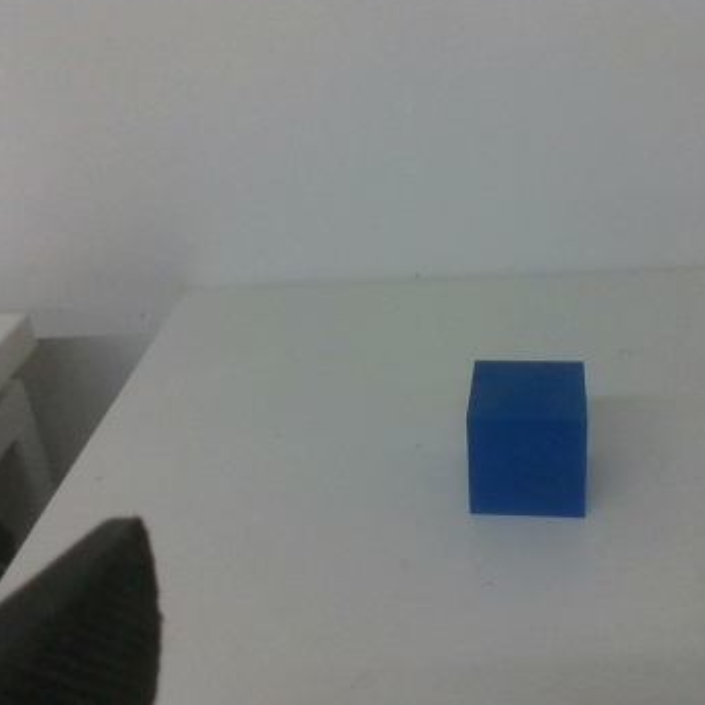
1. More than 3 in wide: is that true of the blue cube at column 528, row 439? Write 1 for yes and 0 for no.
0
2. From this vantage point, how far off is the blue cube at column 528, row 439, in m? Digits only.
0.390
